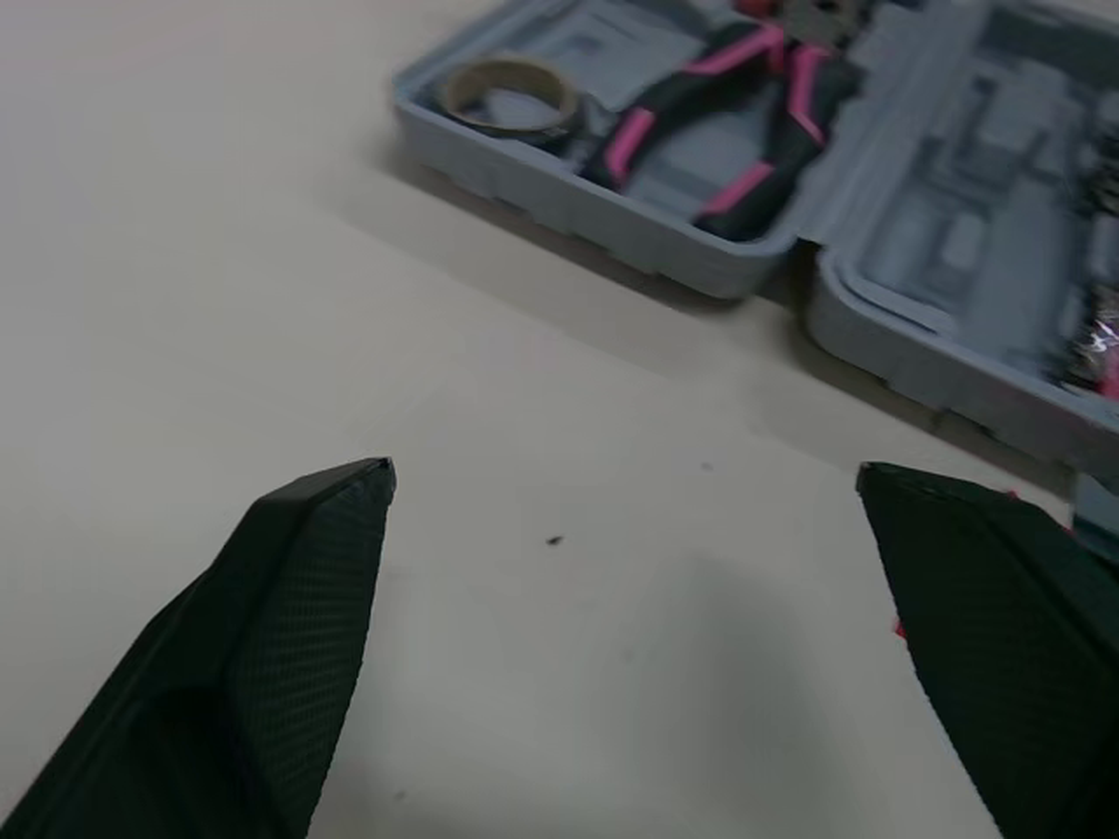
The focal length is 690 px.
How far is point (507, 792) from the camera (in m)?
0.100
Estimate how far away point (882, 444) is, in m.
0.145
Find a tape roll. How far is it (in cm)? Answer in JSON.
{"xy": [514, 74], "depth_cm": 19.7}
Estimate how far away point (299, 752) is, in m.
0.069
